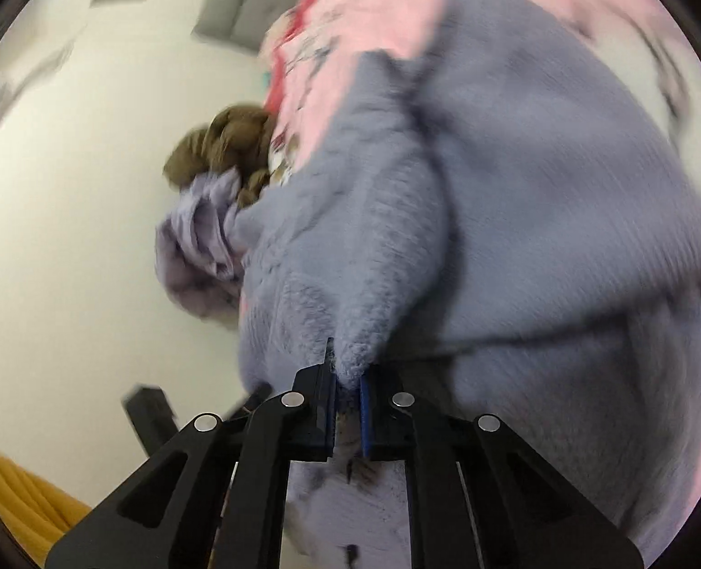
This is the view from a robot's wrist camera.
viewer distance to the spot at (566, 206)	6.7 cm.
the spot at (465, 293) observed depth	10.4 cm.
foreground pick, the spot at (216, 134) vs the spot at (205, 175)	The spot at (216, 134).
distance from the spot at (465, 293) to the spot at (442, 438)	6.0 cm.
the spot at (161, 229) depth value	52.3 cm.
